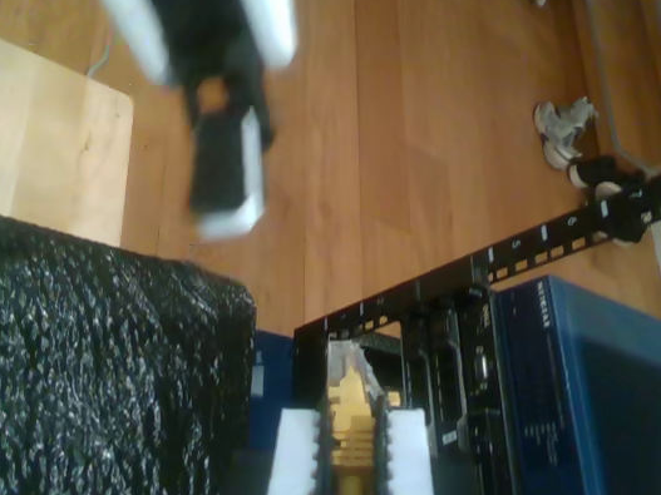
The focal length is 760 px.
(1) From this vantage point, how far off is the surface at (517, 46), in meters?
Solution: roughly 2.901 meters
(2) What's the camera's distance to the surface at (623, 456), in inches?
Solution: roughly 18.9 inches
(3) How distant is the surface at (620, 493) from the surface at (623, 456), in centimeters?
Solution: roughly 2.6 centimeters
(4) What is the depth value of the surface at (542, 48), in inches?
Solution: roughly 119.4 inches
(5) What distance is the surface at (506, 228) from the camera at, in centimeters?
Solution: roughly 244.0 centimeters
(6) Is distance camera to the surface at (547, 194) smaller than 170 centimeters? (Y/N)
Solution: N
